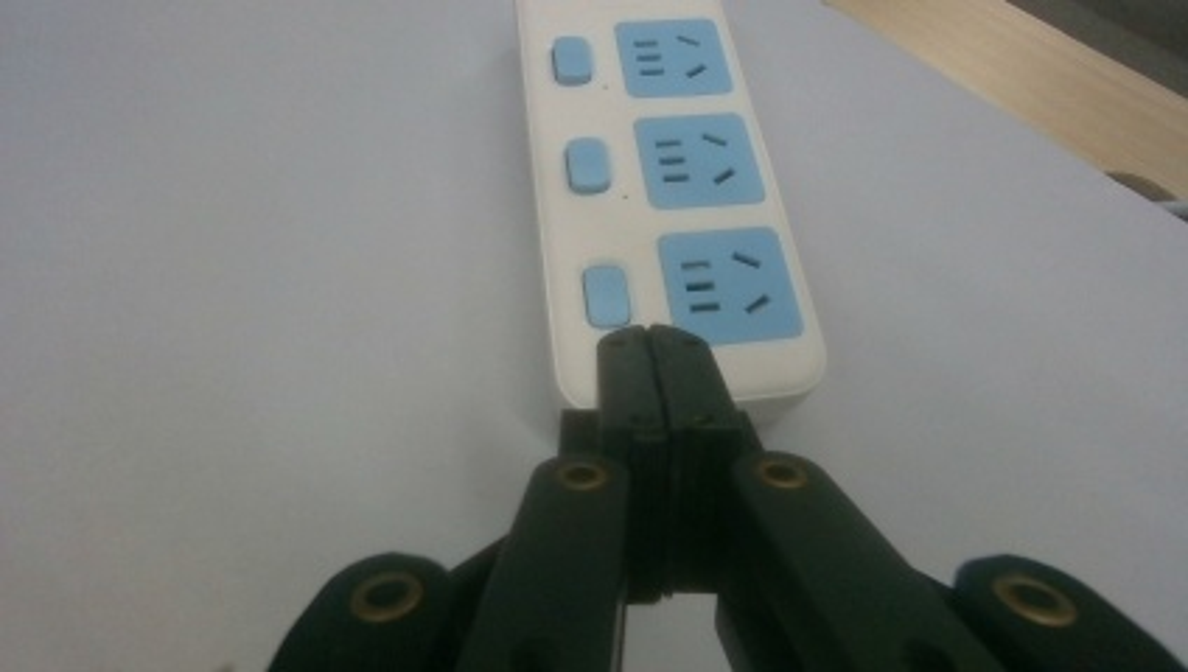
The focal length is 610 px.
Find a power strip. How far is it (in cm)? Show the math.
Location: (665, 233)
Opposite edges: (538, 220), (777, 195)
Size in pixels = sqrt((777 - 538)^2 + (220 - 195)^2) = 240 px
Physical size: about 7.0 cm
Depth = focal length * physical size / size in pixels = 610 * 7.0 / 240 = 17.8 cm
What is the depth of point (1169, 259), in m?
0.215
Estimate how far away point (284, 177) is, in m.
0.205
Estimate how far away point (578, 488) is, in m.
0.071
